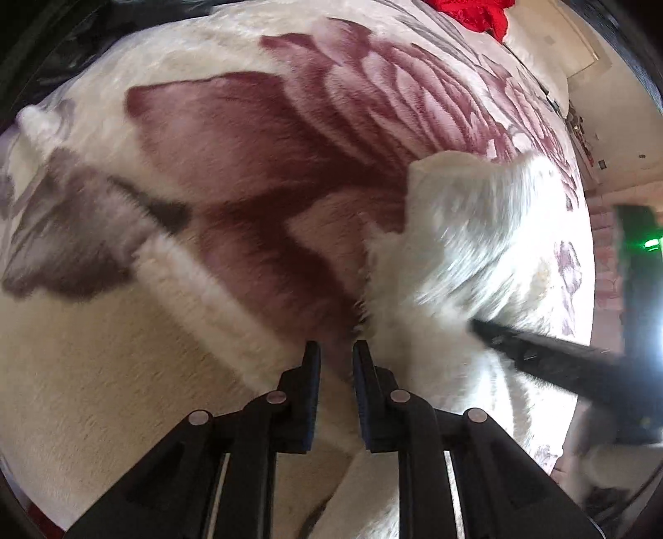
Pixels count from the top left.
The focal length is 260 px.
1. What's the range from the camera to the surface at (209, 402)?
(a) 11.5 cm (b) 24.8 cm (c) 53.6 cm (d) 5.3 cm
a
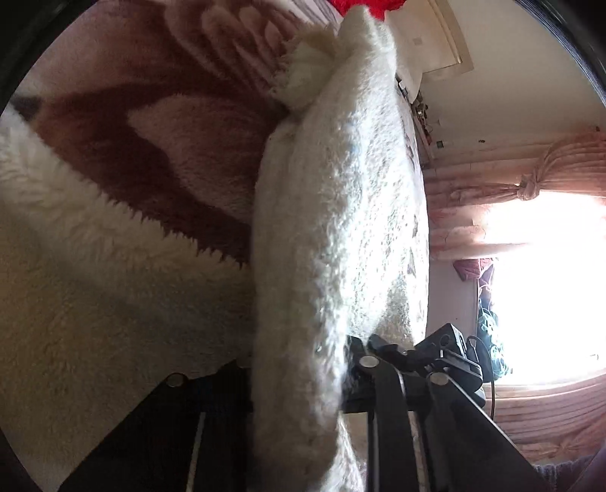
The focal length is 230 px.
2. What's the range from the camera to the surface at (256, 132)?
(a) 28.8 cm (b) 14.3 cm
b
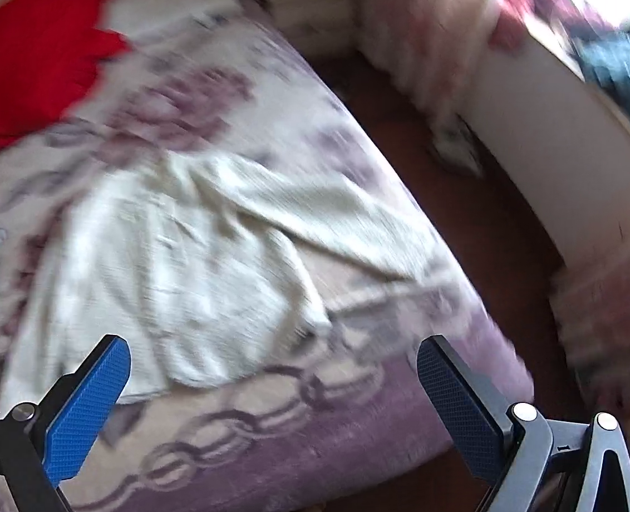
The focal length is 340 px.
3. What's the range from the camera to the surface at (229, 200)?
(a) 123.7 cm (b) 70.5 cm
b
